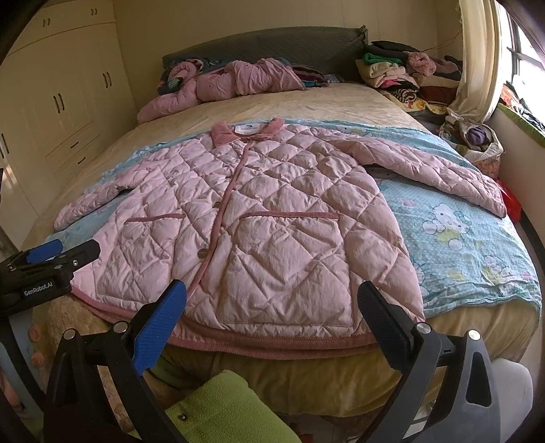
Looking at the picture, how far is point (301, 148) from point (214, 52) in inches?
78.66

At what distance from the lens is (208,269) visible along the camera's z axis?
0.26 meters

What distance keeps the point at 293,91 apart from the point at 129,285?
1.49m

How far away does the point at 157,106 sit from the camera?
1316 mm

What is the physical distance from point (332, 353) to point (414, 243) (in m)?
0.20

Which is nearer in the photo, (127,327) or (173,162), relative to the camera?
(127,327)

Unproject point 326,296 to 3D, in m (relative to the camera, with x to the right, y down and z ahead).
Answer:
(0.056, 0.079, 0.207)

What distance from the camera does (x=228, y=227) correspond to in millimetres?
311

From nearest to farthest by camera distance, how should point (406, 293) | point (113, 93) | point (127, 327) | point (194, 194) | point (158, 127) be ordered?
point (127, 327), point (406, 293), point (194, 194), point (158, 127), point (113, 93)

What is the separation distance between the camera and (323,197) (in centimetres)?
33.1

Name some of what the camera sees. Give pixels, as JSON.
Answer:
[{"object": "blue cartoon-print sheet", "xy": [456, 235]}, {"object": "green garment", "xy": [218, 411]}]

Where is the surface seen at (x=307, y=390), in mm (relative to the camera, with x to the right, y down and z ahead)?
(39, 191, 181)

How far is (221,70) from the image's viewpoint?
53.55 inches

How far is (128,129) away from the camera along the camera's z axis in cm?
214.1

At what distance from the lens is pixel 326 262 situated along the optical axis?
0.24 metres

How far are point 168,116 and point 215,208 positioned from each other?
1495 millimetres

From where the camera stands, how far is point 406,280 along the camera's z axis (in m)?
0.20

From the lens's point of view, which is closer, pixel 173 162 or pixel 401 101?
pixel 173 162
